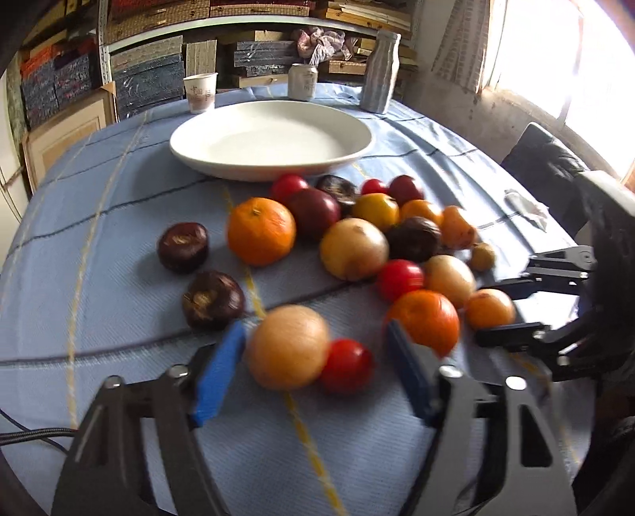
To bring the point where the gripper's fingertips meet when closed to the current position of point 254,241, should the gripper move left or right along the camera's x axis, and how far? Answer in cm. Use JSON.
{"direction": "left", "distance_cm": 3.7}

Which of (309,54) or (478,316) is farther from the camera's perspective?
(309,54)

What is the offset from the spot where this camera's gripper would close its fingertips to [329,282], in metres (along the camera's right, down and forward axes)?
(0.011, -0.020, 0.040)

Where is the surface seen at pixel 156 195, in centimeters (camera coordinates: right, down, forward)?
(-16.8, -7.1, 21.5)

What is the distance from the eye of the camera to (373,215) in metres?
0.18

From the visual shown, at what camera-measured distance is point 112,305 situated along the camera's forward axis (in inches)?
5.29

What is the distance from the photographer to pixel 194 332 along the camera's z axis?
0.14 m

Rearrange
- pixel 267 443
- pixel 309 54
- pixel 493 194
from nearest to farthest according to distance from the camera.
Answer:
1. pixel 267 443
2. pixel 493 194
3. pixel 309 54

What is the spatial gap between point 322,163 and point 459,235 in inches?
5.36

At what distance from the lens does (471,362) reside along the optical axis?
130 millimetres

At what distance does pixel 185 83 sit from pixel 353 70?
1169 mm

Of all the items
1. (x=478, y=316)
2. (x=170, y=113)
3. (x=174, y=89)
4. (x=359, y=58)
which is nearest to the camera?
(x=478, y=316)

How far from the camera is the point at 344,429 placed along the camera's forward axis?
4.19 inches

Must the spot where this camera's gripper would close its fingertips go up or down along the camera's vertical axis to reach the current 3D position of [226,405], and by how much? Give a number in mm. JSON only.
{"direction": "down", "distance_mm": 44}

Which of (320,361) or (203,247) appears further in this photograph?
(203,247)

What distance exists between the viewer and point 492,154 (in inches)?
42.98

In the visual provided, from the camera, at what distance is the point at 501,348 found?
137 mm

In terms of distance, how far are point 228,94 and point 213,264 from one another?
1.734 feet

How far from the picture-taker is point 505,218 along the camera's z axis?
0.26m

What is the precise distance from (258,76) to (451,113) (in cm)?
122.8

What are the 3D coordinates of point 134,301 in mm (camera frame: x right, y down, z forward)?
(-130, 29, 141)

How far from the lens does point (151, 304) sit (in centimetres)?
14.2

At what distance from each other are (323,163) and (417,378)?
0.18 metres

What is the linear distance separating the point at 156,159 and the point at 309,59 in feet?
3.93

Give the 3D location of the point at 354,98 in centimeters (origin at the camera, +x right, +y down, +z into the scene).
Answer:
(10.8, -43.5, 53.9)

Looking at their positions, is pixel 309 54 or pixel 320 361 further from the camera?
pixel 309 54

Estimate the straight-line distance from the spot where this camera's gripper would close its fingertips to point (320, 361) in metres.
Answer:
0.03
